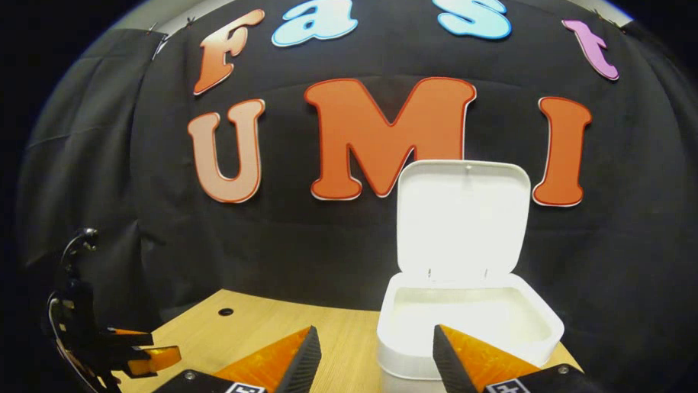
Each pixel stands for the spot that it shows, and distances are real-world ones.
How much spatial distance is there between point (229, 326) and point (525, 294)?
26.85 inches

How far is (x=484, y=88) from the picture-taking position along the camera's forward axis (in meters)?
0.43

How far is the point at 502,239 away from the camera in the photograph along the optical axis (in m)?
0.31

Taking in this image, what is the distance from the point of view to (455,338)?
10.6cm

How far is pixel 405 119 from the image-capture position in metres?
0.48

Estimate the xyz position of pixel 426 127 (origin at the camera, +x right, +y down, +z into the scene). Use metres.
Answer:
(0.158, -0.167, 0.475)

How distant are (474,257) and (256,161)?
529 mm

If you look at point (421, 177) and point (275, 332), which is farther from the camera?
point (275, 332)

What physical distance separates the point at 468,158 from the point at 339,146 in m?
0.28

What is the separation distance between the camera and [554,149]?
0.41m

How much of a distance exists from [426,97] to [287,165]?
35.4cm

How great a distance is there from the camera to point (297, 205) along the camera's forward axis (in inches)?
22.76

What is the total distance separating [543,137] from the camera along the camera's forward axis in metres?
0.42

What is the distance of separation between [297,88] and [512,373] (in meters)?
0.62

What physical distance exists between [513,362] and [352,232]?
49.7cm

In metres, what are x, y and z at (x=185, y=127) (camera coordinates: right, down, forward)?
(-0.509, -0.258, 0.608)

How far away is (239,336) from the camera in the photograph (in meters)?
0.47

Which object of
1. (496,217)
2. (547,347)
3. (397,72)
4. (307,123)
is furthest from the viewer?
(307,123)

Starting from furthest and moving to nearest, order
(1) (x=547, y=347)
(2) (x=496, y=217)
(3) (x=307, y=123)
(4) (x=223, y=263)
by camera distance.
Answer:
(4) (x=223, y=263)
(3) (x=307, y=123)
(2) (x=496, y=217)
(1) (x=547, y=347)

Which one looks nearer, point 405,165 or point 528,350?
point 528,350

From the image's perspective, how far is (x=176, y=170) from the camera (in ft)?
2.11

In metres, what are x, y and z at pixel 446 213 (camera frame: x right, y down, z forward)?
(0.141, 0.025, 0.332)
